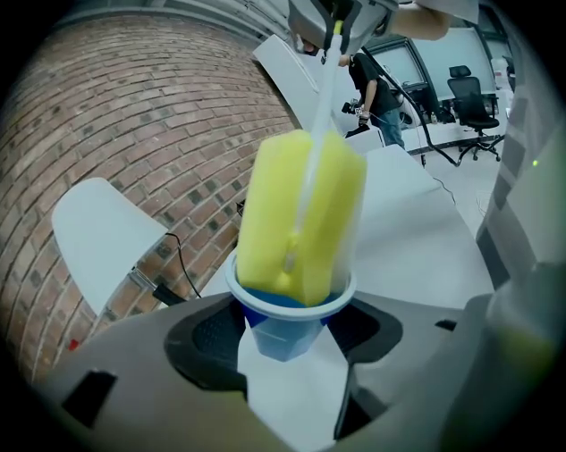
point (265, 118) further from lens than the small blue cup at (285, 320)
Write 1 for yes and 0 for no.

1

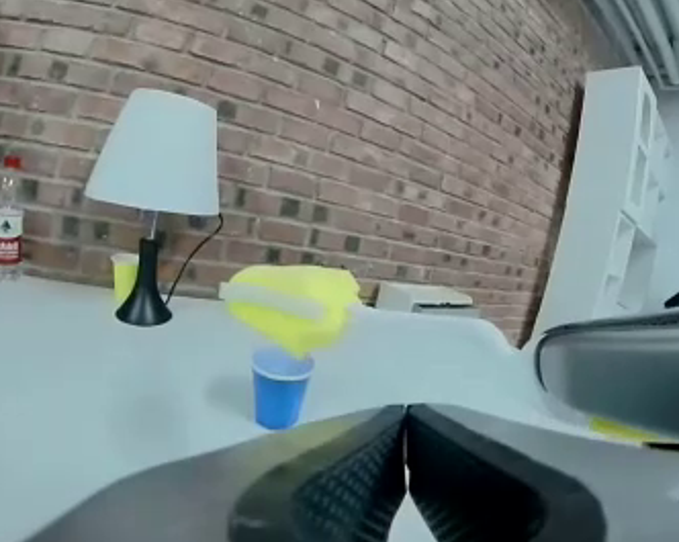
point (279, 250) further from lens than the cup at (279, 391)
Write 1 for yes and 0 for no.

1

